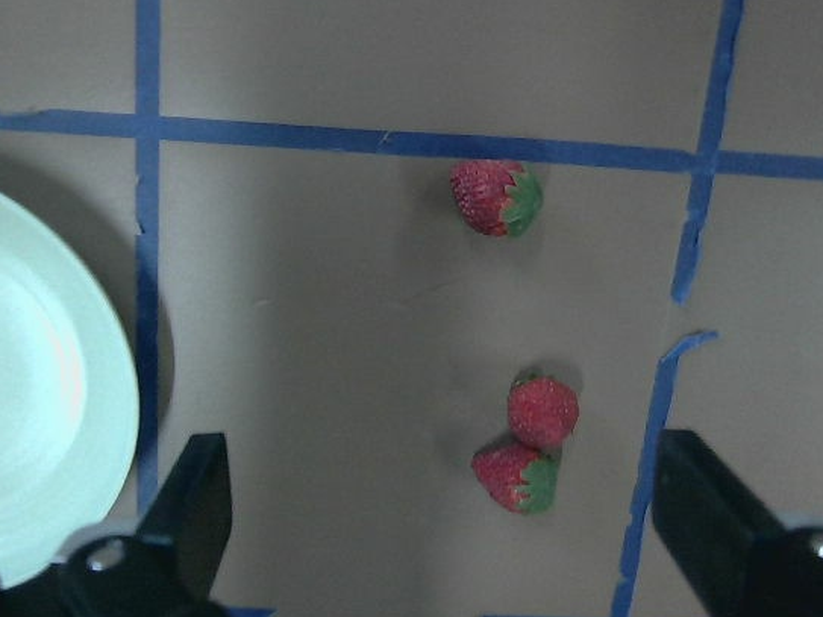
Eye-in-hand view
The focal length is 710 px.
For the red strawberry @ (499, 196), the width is 3cm.
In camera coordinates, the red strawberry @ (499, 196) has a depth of 27cm.
